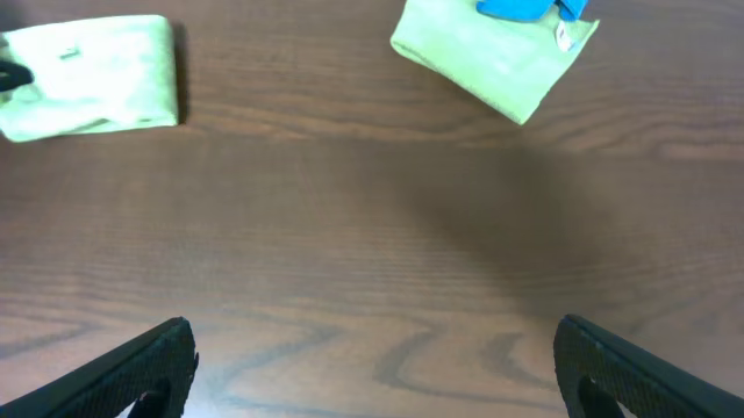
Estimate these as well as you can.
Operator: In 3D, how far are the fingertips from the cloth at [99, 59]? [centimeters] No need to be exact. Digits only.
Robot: 40
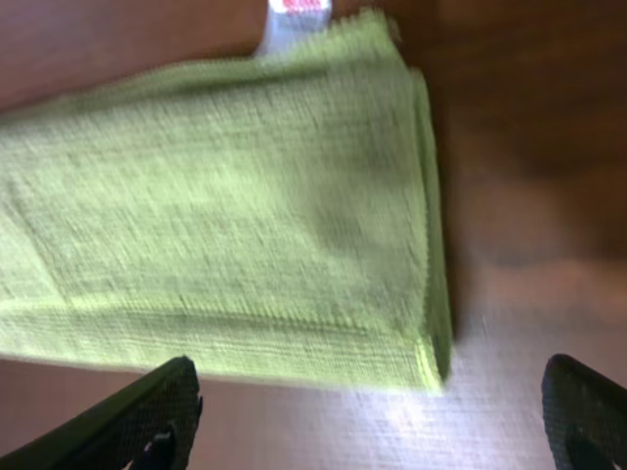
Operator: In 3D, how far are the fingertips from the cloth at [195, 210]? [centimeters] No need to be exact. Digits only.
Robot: 10
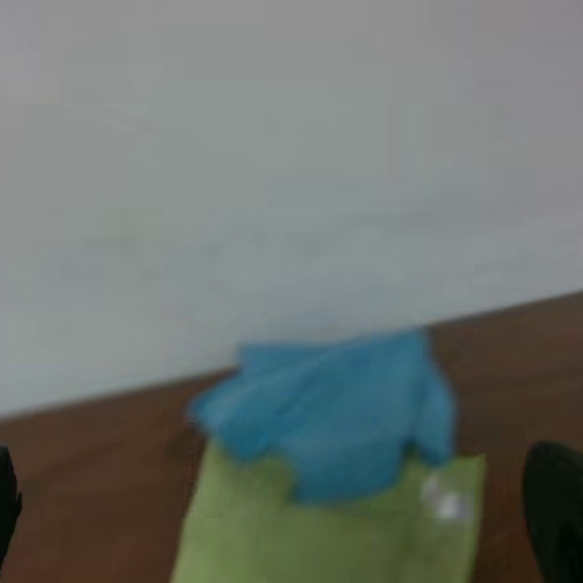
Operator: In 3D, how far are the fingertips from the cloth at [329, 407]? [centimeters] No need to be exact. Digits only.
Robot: 33
